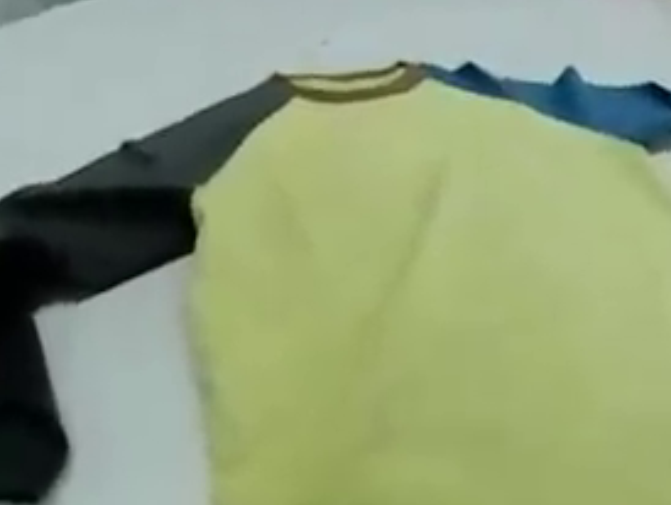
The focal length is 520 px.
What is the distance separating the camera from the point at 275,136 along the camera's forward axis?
354 mm

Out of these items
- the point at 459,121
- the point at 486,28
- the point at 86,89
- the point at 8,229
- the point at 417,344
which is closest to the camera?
the point at 417,344

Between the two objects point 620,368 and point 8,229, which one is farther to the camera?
point 8,229

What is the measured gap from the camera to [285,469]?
6.81 inches

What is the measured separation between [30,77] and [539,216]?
569 mm

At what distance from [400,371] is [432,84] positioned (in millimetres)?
300

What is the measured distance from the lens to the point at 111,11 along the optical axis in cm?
74.6

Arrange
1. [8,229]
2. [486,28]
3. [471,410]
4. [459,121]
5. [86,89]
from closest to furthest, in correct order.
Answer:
1. [471,410]
2. [8,229]
3. [459,121]
4. [86,89]
5. [486,28]

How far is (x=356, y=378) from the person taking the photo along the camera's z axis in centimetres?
20.4

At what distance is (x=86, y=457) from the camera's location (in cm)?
17.6

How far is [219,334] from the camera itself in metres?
0.220

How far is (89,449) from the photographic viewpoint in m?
0.179

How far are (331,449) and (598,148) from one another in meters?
0.318

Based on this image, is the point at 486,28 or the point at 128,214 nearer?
the point at 128,214

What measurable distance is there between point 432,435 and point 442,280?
0.280ft

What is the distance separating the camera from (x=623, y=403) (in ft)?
0.637

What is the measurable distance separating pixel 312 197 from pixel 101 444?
0.579ft

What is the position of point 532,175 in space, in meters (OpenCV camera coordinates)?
(0.130, -0.054, 0.326)

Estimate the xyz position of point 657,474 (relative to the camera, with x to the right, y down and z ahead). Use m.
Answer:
(0.133, 0.085, 0.168)

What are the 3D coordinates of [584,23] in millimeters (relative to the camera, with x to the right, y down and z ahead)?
(404, -391, 729)

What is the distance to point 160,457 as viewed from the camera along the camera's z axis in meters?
0.178

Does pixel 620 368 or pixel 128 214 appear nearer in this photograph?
pixel 620 368

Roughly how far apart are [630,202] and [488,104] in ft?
0.477
